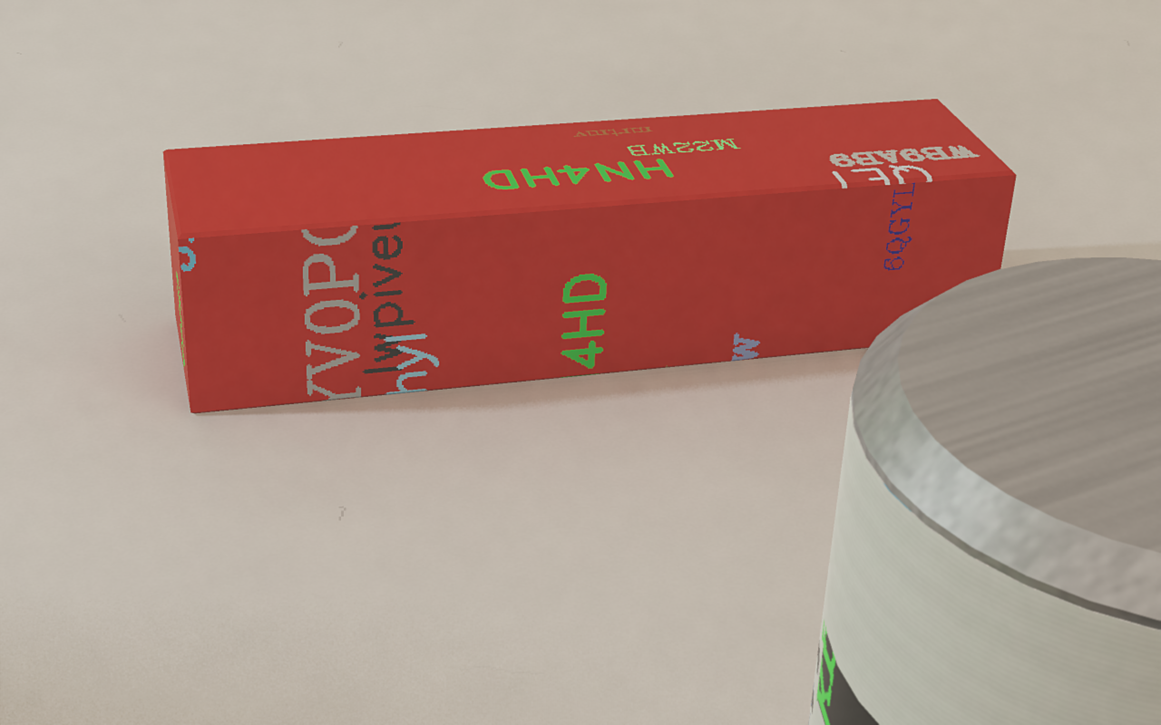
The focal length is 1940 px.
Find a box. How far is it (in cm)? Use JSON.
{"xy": [568, 247], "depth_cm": 40.8}
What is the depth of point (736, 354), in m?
0.433
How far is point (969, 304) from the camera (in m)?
0.203
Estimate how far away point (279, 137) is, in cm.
53.0
